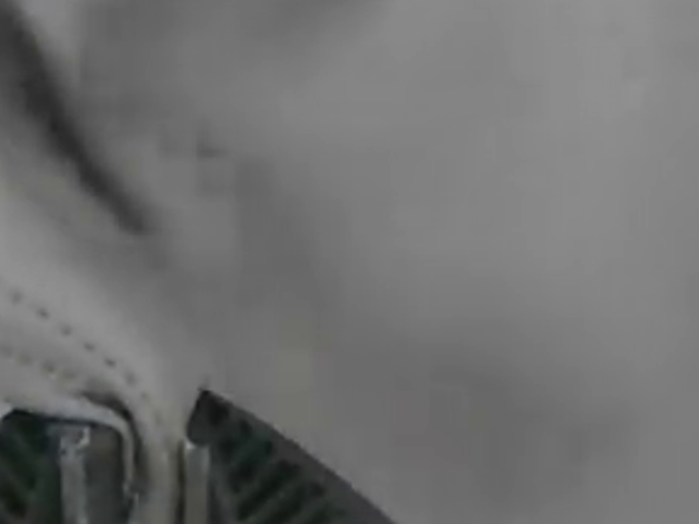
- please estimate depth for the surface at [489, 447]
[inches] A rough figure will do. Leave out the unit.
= 6
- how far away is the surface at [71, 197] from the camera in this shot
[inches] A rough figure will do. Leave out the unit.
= 5
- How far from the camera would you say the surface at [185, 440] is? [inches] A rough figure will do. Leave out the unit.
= 5
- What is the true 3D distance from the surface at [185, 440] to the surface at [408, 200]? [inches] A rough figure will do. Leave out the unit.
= 2
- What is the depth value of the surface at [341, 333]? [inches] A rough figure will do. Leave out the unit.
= 6
